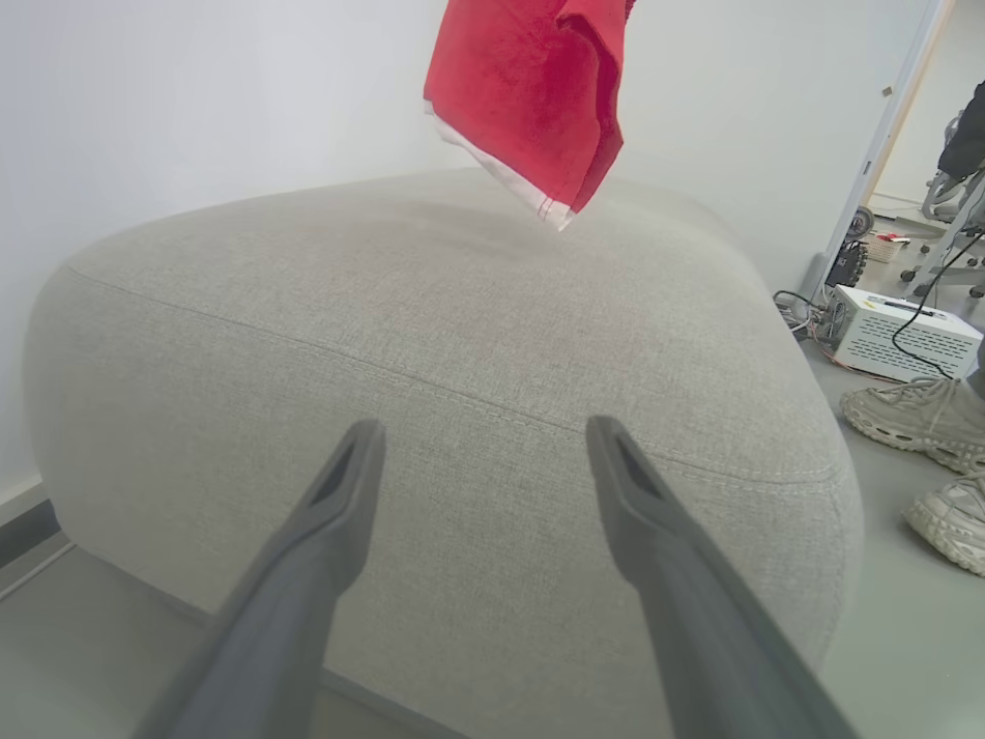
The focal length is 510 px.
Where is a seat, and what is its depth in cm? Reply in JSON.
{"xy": [453, 331], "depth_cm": 27.3}
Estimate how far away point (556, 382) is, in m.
0.251
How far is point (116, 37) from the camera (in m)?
0.417
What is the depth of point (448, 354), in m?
0.261
